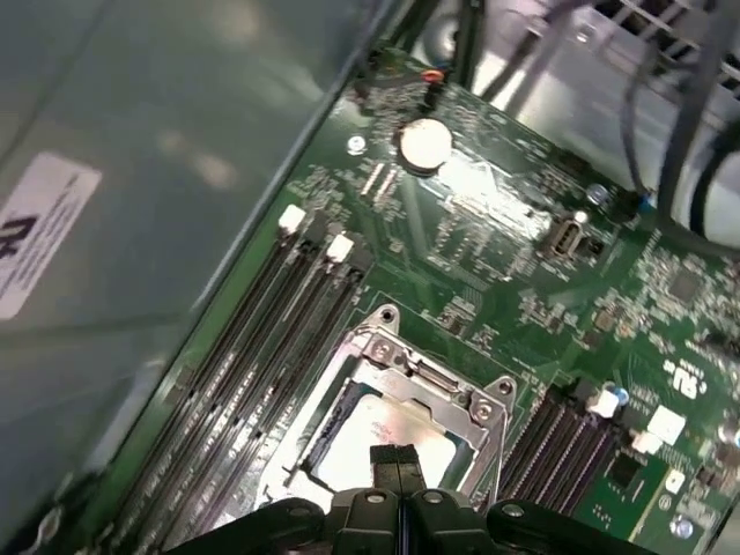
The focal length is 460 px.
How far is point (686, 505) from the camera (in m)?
0.187
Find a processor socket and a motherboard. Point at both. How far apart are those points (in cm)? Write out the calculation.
Processor socket: pixel (382, 393), depth ≈ 17.7 cm
Motherboard: pixel (448, 289), depth ≈ 18.5 cm
Gap across the image ≈ 4.8 cm
Depth gap = 18.5 - 17.7 = 0.8 cm
Distance = √(gap across the image² + depth gap²) = √(4.8² + 0.8²) = 4.9 cm
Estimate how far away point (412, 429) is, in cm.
17.6
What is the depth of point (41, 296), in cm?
8.4
